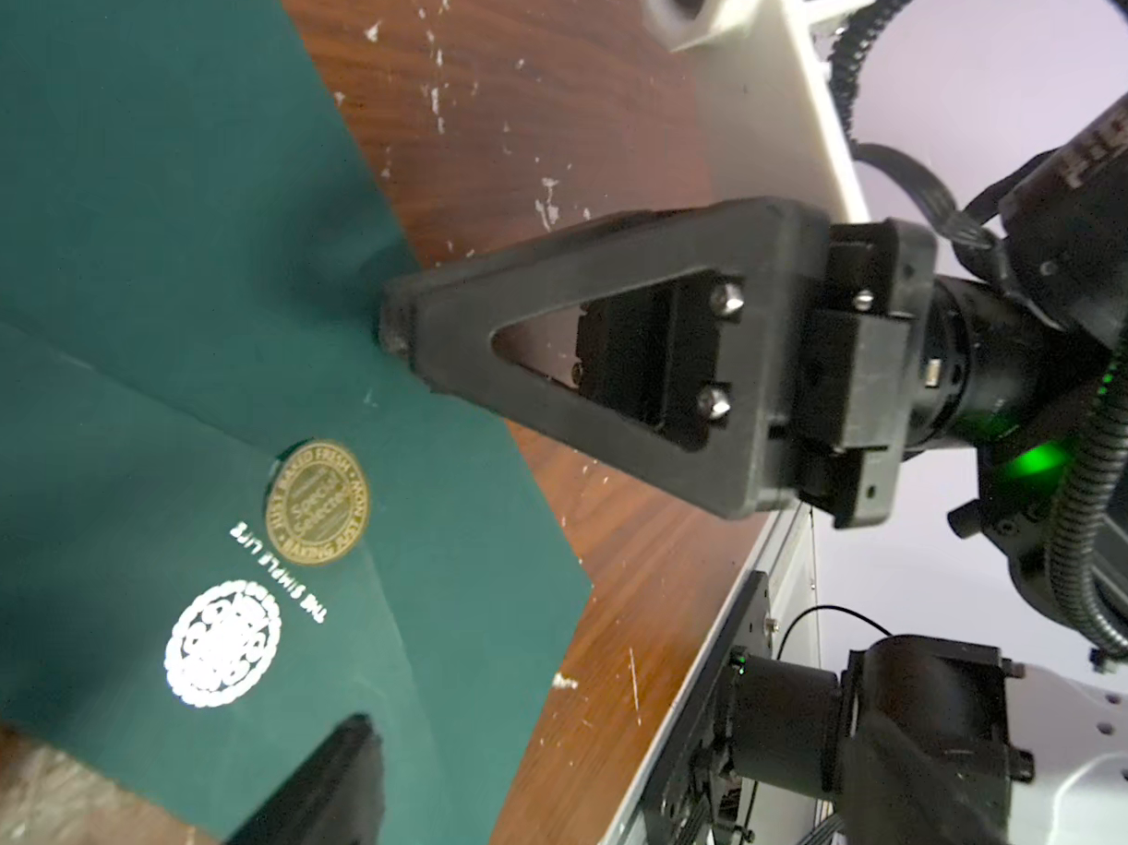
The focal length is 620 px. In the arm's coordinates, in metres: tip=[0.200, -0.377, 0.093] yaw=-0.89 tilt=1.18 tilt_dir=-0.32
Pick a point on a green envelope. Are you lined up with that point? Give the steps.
Green envelope: pixel (63, 241)
Spot straight below the gripper: (290, 650)
Offset right in the picture ≈ -0.041 m
Offset up in the picture ≈ 0.069 m
Picture right, in the arm's axes = (cos(yaw), sin(yaw)) = (cos(-0.89), sin(-0.89)) = (0.629, -0.777)
Picture up, in the arm's axes = (-sin(yaw), cos(yaw)) = (0.777, 0.629)
Move = offset right × picture right + offset up × picture up = -0.041 × (0.629, -0.777) + 0.069 × (0.777, 0.629) = (0.028, 0.075) m
Goal = tip + move = (0.200, -0.377) + (0.028, 0.075) = (0.228, -0.302) m
Distance to move = √(0.028² + 0.075²) = 0.080 m
Lined up (within 0.02 m)? 0.080 ≥ 0.02, so no
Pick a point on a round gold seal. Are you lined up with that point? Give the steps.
Round gold seal: pixel (315, 517)
Spot straight below the gripper: (290, 650)
Offset right in the picture ≈ 0.005 m
Offset up in the picture ≈ 0.024 m
Picture right, in the arm's axes = (cos(yaw), sin(yaw)) = (cos(-0.89), sin(-0.89)) = (0.629, -0.777)
Picture up, in the arm's axes = (-sin(yaw), cos(yaw)) = (0.777, 0.629)
Move = offset right × picture right + offset up × picture up = 0.005 × (0.629, -0.777) + 0.024 × (0.777, 0.629) = (0.022, 0.011) m
Goal = tip + move = (0.200, -0.377) + (0.022, 0.011) = (0.222, -0.366) m
Distance to move = √(0.022² + 0.011²) = 0.025 m
Lined up (within 0.02 m)? 0.025 ≥ 0.02, so no
